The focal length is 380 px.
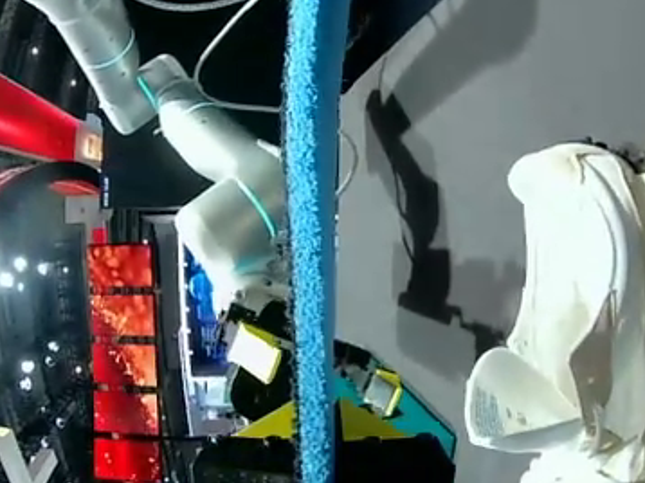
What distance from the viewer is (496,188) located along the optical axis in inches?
15.20

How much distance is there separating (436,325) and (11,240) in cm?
637.0

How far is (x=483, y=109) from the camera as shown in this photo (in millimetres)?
401

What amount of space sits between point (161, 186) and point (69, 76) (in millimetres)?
5846

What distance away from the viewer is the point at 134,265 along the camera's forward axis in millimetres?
6077

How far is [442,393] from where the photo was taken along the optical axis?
482mm

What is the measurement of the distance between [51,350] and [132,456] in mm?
2455

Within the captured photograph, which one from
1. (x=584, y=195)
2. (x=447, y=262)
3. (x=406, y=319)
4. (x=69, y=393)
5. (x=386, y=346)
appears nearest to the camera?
(x=584, y=195)

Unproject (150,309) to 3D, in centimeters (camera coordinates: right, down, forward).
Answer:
(-302.0, 114.4, 613.4)

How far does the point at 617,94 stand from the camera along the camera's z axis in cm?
21.7

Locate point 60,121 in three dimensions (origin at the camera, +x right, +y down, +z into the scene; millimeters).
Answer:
(-4486, -2098, 5170)

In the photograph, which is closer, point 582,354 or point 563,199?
point 582,354

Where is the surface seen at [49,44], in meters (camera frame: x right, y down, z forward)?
(-4.834, -3.537, 4.764)

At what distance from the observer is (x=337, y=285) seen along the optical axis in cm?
100.4

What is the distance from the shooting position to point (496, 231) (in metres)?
0.387

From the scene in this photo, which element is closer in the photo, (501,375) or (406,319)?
(501,375)

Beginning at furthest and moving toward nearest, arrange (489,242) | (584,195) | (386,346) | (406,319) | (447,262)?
(386,346) → (406,319) → (447,262) → (489,242) → (584,195)

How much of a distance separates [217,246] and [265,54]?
2252 millimetres

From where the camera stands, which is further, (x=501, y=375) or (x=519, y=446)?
(x=501, y=375)

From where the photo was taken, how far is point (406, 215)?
2.010ft

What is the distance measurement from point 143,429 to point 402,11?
7333mm

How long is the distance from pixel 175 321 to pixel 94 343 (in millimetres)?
1654

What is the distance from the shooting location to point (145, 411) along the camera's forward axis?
596.8 cm
